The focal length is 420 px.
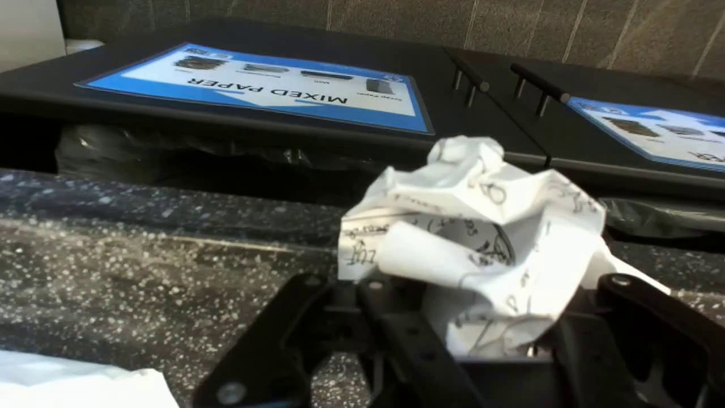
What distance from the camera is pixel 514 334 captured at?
0.359ft

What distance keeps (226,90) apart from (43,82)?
139 millimetres

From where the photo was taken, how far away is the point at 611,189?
35.3cm

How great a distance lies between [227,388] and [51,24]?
1.061 m

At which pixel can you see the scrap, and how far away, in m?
(470, 210), 0.122 m

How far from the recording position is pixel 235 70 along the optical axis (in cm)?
44.4

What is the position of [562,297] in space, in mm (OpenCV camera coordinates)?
(52, 24, 109)

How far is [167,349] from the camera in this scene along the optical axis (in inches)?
7.47

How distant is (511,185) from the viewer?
0.398 ft

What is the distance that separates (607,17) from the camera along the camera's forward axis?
859 millimetres

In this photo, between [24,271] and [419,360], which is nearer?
[419,360]

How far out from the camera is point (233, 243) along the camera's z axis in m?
0.161

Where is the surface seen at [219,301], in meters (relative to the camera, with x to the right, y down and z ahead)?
(-0.061, 0.040, 0.175)

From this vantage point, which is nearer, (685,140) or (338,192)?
(338,192)

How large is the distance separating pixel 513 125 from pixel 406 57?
1.044 ft

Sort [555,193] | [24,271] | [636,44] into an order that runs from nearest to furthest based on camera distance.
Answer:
[555,193] < [24,271] < [636,44]

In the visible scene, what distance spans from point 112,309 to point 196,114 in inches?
7.38

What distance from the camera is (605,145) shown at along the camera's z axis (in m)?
0.386
